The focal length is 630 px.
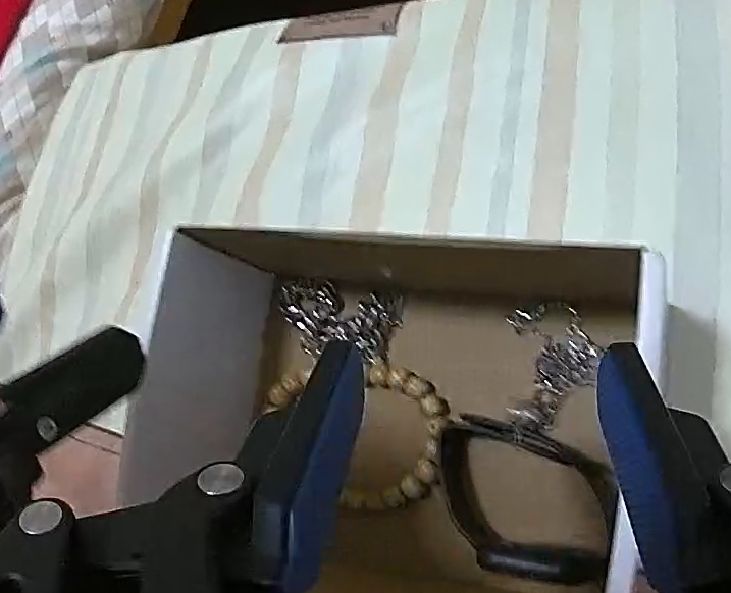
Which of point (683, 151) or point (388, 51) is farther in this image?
point (388, 51)

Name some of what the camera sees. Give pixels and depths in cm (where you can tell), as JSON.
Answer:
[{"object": "shallow cardboard box", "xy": [173, 373], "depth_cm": 23.2}, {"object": "beige bead bracelet", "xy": [427, 407]}, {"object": "black band", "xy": [535, 484]}]

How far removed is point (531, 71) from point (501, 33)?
0.027m

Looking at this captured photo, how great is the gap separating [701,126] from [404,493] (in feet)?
0.597

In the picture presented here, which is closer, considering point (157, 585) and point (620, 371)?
point (157, 585)

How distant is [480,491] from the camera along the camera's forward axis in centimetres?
22.1

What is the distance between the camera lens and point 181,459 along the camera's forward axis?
0.780ft

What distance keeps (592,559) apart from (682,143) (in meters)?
0.157

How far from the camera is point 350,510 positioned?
0.247m

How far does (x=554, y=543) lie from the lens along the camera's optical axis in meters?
0.205

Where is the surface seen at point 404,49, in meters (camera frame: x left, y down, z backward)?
(-0.016, -0.117, -0.284)

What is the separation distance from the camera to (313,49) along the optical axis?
310 mm

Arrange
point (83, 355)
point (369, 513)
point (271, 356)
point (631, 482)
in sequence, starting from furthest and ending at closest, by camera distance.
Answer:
point (271, 356)
point (369, 513)
point (83, 355)
point (631, 482)

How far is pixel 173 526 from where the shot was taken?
0.077 meters

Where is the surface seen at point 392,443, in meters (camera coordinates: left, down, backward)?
(-0.009, 0.058, -0.243)

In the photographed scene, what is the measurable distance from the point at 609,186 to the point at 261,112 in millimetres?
183

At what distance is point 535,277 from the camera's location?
7.65 inches

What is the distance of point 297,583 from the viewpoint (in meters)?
0.078
